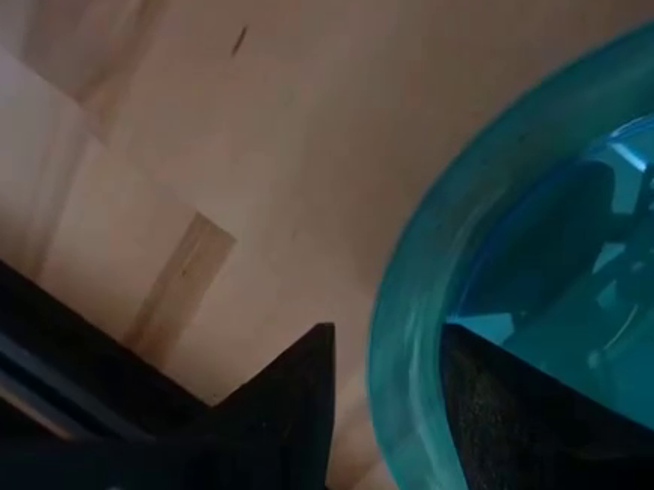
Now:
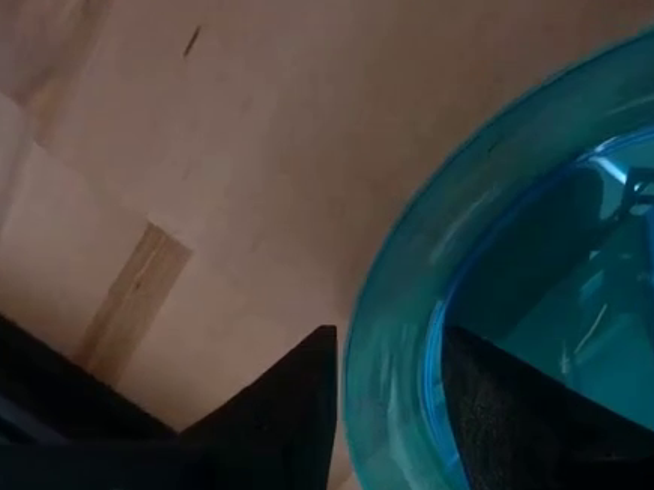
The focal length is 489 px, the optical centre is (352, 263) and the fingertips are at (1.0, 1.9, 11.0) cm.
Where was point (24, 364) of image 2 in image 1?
[80, 346]
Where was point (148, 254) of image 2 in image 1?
[194, 243]
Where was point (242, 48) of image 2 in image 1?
[285, 48]
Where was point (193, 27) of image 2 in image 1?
[239, 28]
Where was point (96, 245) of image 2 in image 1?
[147, 235]
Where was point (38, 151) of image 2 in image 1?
[96, 146]
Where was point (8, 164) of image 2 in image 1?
[68, 160]
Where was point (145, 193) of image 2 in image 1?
[192, 185]
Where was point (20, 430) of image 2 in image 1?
[79, 407]
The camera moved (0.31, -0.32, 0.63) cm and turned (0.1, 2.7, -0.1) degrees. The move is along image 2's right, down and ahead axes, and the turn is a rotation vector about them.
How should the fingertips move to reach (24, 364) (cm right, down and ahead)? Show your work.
Match in image 1: (80, 346)
Lens distortion: small
Without the rotation = (80, 346) rotated by (-0.1, -2.7, 0.1) degrees = (49, 349)
Disparity in x = 49 − 24 = 25 px
Pixels from centre = 49 − 352 = -303 px
Depth = (focal length × move right − pixels from centre × move ahead) ÷ disparity = (489 × 0.31 − (-303) × 0.63) ÷ 25 = (151.59 − (-190.89)) ÷ 25 = 342.48 ÷ 25 = 13.7 cm
Right of the camera = (x − centre x) × depth ÷ focal length = (24 − 352) × 13.7 ÷ 489 = -9.2 cm
Down from the camera = (y − centre y) × depth ÷ focal length = (364 − 263) × 13.7 ÷ 489 = 2.8 cm
Offset = (right, down, depth) − fingertips = (-9.2, 2.8, 13.7) − (1.0, 1.9, 11.0) = (-10.2, 0.9, 2.7) cm
Between the fingers? no
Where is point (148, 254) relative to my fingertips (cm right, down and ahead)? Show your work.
Match in image 1: (194, 243)
Lens distortion: small, but the parallax is too slight for a reliable depth
Depth by eye ≈ 12.3 cm
Right of the camera = (x − centre x) × depth ÷ focal length = (148 − 352) × 12.3 ÷ 489 = -5.1 cm
Down from the camera = (y − centre y) × depth ÷ focal length = (254 − 263) × 12.3 ÷ 489 = -0.2 cm
Offset = (right, down, depth) − fingertips = (-5.1, -0.2, 12.3) − (1.0, 1.9, 11.0) = (-6.1, -2.1, 1.3) cm
Between the fingers? no
